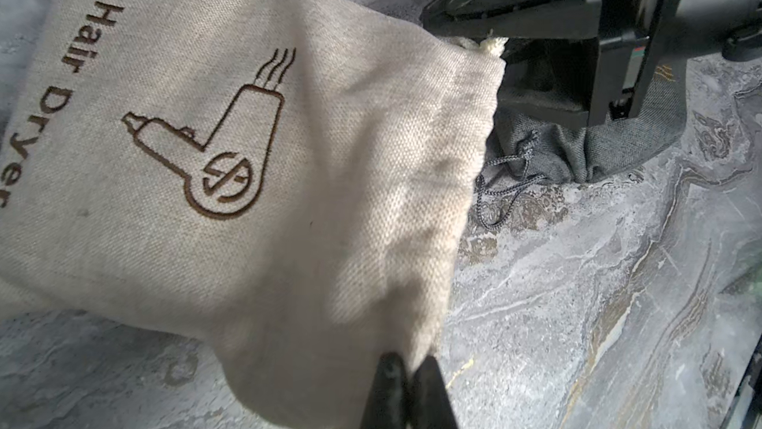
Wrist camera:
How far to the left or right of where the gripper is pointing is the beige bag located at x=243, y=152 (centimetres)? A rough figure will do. left by 8
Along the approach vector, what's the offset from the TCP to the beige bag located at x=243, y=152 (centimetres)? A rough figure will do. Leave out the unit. 10
